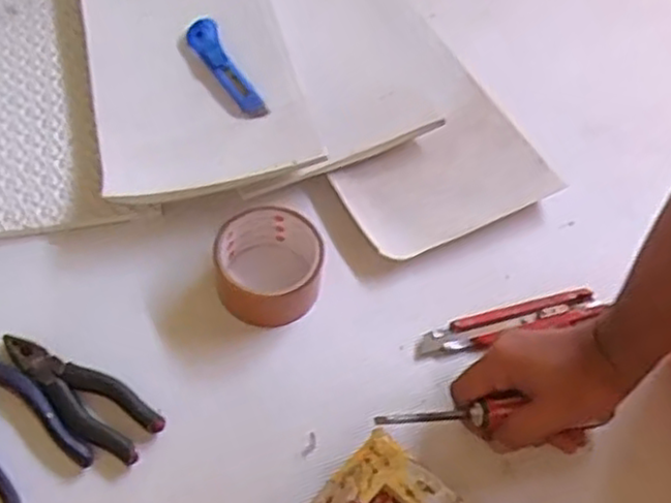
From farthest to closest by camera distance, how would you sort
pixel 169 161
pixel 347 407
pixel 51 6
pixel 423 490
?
pixel 51 6
pixel 169 161
pixel 347 407
pixel 423 490

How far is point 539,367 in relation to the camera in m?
0.54

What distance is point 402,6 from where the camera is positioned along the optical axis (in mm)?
839

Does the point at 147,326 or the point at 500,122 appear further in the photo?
the point at 500,122

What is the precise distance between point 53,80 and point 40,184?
123 millimetres

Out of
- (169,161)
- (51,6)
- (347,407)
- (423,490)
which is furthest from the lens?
(51,6)

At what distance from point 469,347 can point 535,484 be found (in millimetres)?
113

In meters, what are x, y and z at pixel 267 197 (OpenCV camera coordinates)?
(-0.061, -0.047, 0.649)

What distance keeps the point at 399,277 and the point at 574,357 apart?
0.16m

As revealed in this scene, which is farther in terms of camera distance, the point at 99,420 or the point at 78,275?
the point at 78,275

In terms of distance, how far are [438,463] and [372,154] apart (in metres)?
0.27

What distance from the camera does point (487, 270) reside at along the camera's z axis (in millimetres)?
655

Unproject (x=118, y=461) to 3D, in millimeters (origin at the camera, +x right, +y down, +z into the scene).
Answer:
(-159, 154, 526)

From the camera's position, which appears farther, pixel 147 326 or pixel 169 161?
pixel 169 161

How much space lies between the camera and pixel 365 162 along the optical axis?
0.67 meters

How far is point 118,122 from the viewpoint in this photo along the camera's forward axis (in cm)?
67.4

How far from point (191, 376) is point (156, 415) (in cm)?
4.0

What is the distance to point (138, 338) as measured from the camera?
1.880ft

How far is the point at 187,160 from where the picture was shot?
634 mm

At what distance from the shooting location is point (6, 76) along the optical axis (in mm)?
695

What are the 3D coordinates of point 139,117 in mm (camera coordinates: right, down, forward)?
(-184, -126, 678)

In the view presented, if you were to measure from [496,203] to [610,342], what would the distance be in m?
0.18

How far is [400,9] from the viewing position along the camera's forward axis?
840 mm
